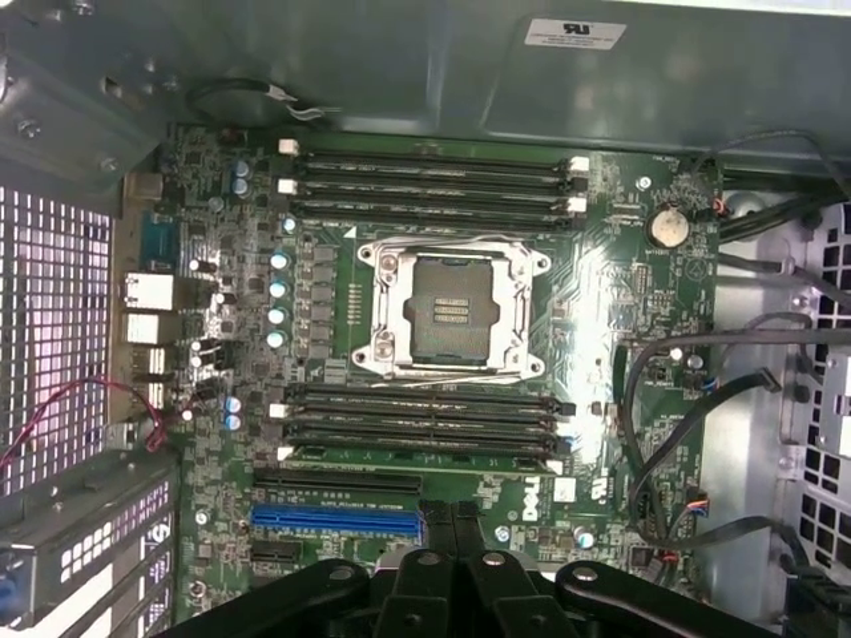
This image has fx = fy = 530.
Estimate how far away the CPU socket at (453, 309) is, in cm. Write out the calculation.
True span ≈ 8.4 cm
Endpoints: (372, 306), (530, 313)
Span in pixels = √((530 - 372)² + (313 - 306)²) = 158 px
Depth = focal length · true span / span in pixels = 530 · 8.4 / 158 = 28.2 cm
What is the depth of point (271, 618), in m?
0.086
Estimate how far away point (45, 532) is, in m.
0.189
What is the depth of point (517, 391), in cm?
28.4
